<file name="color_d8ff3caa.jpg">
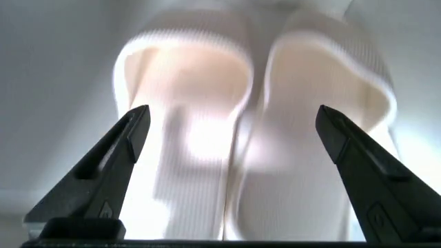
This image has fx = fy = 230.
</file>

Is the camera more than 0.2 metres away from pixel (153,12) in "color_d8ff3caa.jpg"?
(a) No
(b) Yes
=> b
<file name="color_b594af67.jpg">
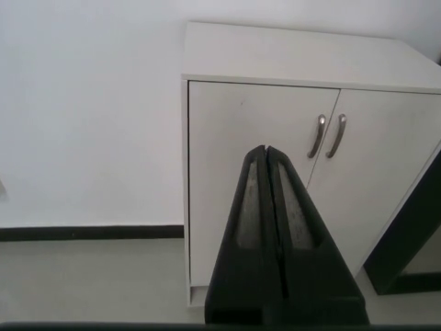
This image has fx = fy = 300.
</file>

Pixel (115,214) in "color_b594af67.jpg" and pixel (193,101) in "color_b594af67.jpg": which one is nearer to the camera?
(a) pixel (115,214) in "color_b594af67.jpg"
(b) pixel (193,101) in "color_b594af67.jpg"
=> b
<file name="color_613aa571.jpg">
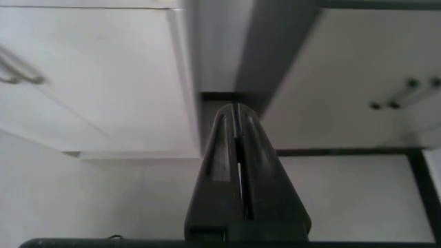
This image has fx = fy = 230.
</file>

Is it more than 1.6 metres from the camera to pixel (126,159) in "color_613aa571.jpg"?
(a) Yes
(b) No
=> b
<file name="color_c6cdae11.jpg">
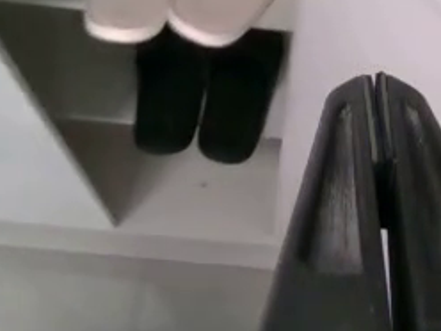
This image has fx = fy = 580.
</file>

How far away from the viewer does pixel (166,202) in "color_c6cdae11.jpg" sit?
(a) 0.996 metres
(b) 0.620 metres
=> a
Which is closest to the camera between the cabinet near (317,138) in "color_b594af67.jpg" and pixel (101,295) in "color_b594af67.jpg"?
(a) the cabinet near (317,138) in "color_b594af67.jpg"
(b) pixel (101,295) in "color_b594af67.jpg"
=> a
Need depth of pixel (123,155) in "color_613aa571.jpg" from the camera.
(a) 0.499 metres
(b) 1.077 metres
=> b
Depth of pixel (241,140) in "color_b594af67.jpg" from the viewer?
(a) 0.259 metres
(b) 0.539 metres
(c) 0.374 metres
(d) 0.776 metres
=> b
